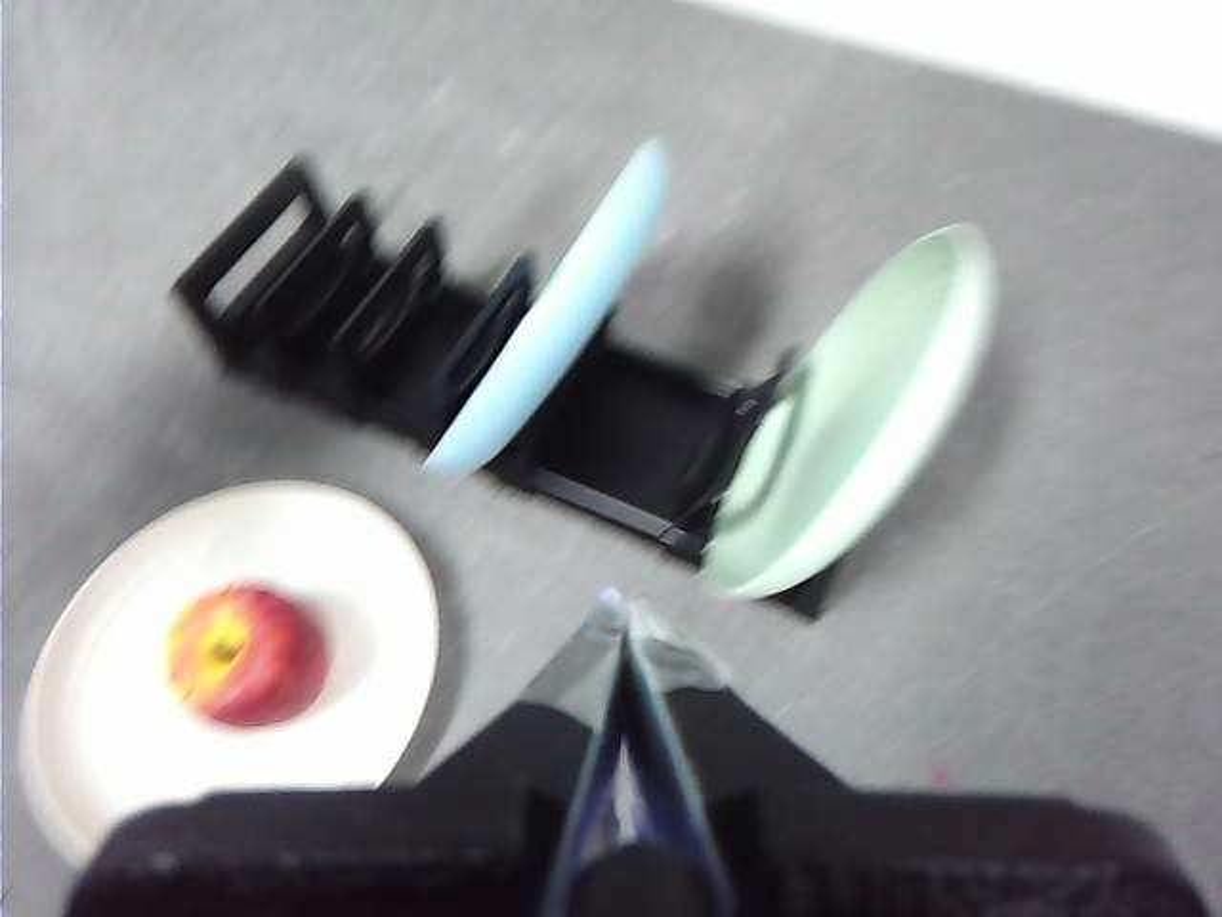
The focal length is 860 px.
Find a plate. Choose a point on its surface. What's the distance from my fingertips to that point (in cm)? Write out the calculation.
Where the fingertips would meet: at (625, 622), depth ≈ 13.4 cm
Plate: at (363, 593), depth ≈ 47.7 cm
Ahead = object depth − fingertip depth = 47.7 − 13.4 = 34.3 cm
Right of the fingertips ≈ -14.5 cm
Down from the fingertips ≈ 5.0 cm
Total distance = √(ahead² + right² + down²) = √(34.3² + (-14.5)² + 5.0²) = 37.6 cm
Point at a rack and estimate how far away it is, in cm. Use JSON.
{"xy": [384, 316], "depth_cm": 50.8}
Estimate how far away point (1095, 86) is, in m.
0.677
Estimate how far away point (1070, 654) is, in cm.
45.7
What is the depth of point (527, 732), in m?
0.089
